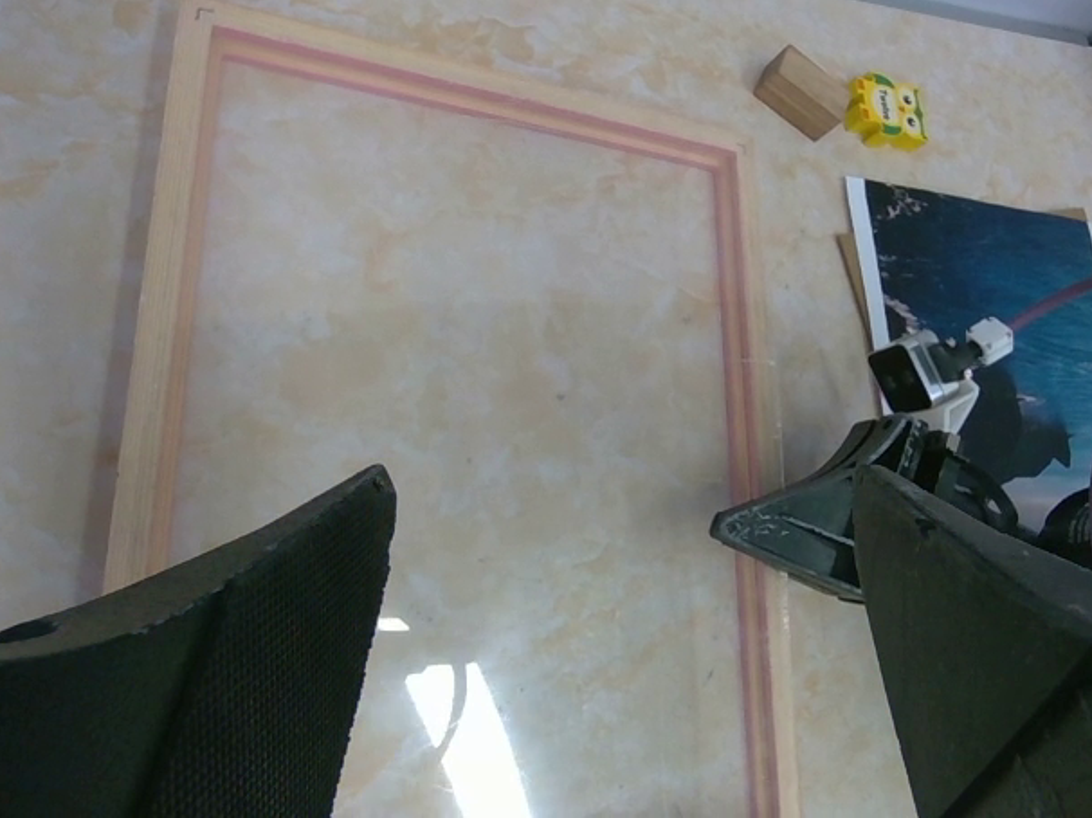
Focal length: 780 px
Give me a length estimate for the small brown block at pixel column 799, row 89. Give it in cm. Roughly is fine.
~6 centimeters.
What's the distance from my viewpoint to the small brown block at pixel column 799, row 89, in cm? Roughly is fine.
~54 centimeters.
Distance from the yellow toy at pixel column 883, row 116 to the small brown block at pixel column 799, row 89, in cm? Roughly is fine.
~9 centimeters.
How wide is the small brown block at pixel column 799, row 89, so I know how far to open the claw, in cm? Roughly is fine.
~4 centimeters.
